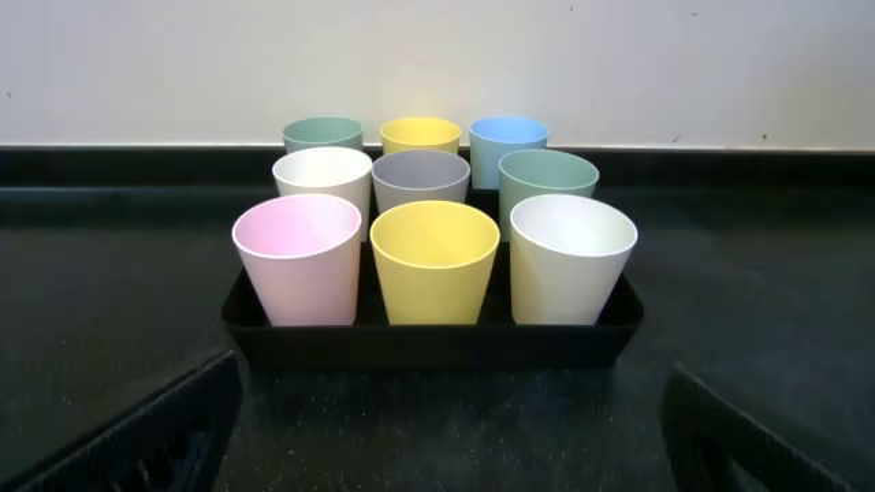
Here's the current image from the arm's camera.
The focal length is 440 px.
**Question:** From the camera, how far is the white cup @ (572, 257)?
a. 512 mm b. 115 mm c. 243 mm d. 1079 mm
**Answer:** c. 243 mm

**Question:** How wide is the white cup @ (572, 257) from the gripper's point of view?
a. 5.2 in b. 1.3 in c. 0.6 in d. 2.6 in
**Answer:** d. 2.6 in

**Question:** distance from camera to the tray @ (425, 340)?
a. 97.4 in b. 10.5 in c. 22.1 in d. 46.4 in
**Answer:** b. 10.5 in

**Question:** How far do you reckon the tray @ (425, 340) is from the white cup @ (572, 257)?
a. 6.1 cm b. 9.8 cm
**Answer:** b. 9.8 cm

